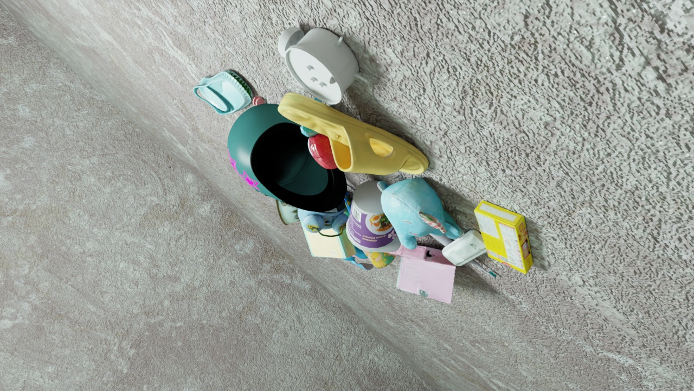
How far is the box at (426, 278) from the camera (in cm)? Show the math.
Opposite edges: (397, 274), (454, 274)
Real span across the view ~ 13.2 cm
Span in the image = 454 - 397 = 57 px
Focal length ~ 500 px
Distance from the camera = focal length * real span / span in the image = 500 * 13.2 / 57 = 115.8 cm
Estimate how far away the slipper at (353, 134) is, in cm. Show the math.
Opposite edges: (278, 105), (426, 170)
Real span across the view ~ 26.4 cm
Span in the image = sqrt((426 - 278)**2 + (170 - 105)**2) = 162 px
Distance from the camera = focal length * real span / span in the image = 500 * 26.4 / 162 = 81.5 cm
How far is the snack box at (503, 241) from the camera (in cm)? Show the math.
Opposite edges: (481, 201), (526, 272)
Real span across the view ~ 14.1 cm
Span in the image = sqrt((526 - 481)**2 + (272 - 201)**2) = 84 px
Distance from the camera = focal length * real span / span in the image = 500 * 14.1 / 84 = 83.9 cm
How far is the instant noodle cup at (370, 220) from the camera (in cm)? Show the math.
Opposite edges: (364, 182), (389, 252)
Real span across the view ~ 15.7 cm
Span in the image = sqrt((389 - 364)**2 + (252 - 182)**2) = 74 px
Distance from the camera = focal length * real span / span in the image = 500 * 15.7 / 74 = 106.1 cm
